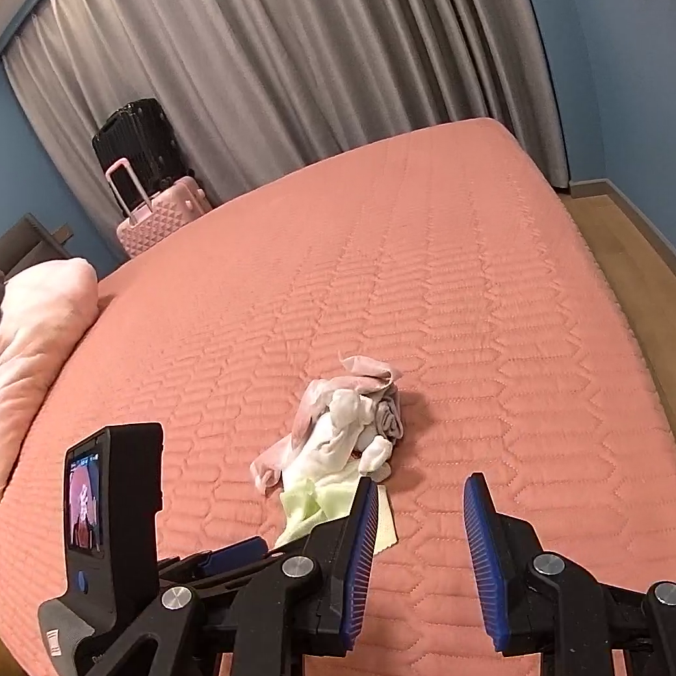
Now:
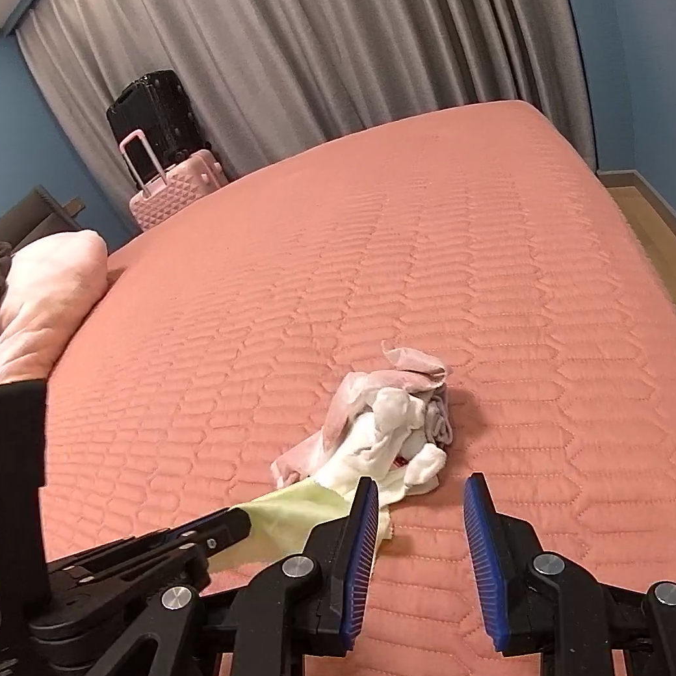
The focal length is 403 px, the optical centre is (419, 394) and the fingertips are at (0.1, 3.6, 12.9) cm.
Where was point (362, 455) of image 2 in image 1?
[323, 449]
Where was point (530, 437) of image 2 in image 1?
[472, 429]
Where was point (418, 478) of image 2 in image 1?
[370, 466]
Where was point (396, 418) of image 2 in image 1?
[348, 415]
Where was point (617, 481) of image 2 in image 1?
[551, 464]
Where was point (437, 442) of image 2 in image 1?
[388, 436]
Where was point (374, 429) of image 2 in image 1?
[331, 425]
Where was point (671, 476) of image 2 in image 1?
[604, 458]
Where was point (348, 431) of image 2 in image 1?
[312, 430]
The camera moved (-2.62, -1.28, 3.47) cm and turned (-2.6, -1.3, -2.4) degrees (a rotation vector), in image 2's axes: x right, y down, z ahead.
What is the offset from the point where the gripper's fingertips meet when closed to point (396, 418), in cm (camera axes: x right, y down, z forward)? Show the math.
In image 1: (348, 415)
Lens distortion: small
With the camera's turn undone = (348, 415) rotated by (2.6, 1.3, 2.4) degrees = (357, 394)
Disparity in x = 357 - 396 = -39 px
Pixels from centre = 357 - 419 = -62 px
Depth = (focal length * move right - pixels from centre * move ahead) / disparity = (403 * (-2.62) - (-62) * 3.47) / (-39) = (-1055.86 - (-215.14)) / (-39) = -840.72 / (-39) = 21.6 cm
Right of the camera = (x - centre x) * depth / focal length = (396 - 419) * 21.6 / 403 = -1.2 cm
Down from the camera = (y - centre y) * depth / focal length = (418 - 394) * 21.6 / 403 = 1.3 cm
From the fingertips = (right, down, depth) - fingertips = (-1.2, 1.3, 21.6) - (0.1, 3.6, 12.9) = (-1.3, -2.3, 8.7) cm
If I closed now, would that point be between the fingertips? no
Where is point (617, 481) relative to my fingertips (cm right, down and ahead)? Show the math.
In image 1: (551, 464)
Lens distortion: too large to triangulate
Estimated depth: about 20.5 cm
Right of the camera: about 11.2 cm
Down from the camera: about 4.9 cm
From the fingertips = (right, down, depth) - fingertips = (11.2, 4.9, 20.5) - (0.1, 3.6, 12.9) = (11.1, 1.3, 7.6) cm
If I closed now, would that point be between the fingertips? no
